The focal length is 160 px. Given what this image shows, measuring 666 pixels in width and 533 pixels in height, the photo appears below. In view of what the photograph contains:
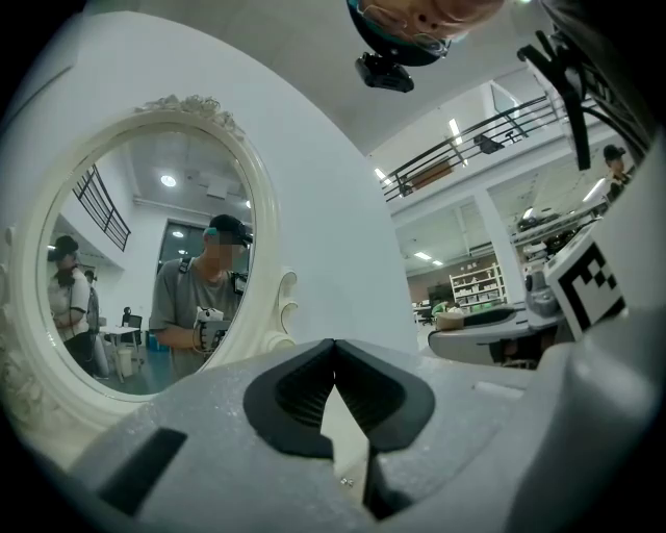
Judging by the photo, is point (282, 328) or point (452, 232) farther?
point (452, 232)

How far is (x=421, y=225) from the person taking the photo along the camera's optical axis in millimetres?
3200

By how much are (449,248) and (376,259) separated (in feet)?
17.15

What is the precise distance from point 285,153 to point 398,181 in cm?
364.9

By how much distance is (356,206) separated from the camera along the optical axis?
2.235 ft

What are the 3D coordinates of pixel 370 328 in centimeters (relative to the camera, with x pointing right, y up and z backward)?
(13.1, -22.6, -51.6)

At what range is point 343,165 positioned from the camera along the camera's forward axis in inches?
28.72

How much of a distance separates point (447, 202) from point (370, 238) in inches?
104.10

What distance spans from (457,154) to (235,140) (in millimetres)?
3939

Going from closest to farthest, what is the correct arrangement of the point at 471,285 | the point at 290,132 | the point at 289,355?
the point at 289,355, the point at 290,132, the point at 471,285

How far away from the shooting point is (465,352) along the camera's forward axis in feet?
0.34

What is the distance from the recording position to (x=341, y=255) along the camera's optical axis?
1.682 feet

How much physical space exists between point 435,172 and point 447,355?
3.85m

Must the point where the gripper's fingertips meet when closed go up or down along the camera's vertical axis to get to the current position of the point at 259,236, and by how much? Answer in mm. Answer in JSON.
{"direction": "up", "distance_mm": 107}

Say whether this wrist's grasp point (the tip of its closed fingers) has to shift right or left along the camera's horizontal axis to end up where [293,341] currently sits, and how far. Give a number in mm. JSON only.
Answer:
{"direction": "left", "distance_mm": 84}

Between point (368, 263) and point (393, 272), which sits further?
point (393, 272)

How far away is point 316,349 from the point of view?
0.09 m

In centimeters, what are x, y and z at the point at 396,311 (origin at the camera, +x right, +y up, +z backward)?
(29.5, -22.3, -68.2)

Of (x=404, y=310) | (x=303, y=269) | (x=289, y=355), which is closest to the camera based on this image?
(x=289, y=355)

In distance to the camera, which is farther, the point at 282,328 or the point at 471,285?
the point at 471,285

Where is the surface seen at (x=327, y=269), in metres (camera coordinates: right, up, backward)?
(-0.018, -0.015, -0.451)

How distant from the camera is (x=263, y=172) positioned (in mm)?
320

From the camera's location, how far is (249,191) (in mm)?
312

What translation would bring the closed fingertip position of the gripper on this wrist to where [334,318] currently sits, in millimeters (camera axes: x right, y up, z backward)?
(-5, -97, -311)

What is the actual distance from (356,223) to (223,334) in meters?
0.58

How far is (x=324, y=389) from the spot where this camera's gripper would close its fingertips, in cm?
4.1

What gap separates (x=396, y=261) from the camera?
843 mm
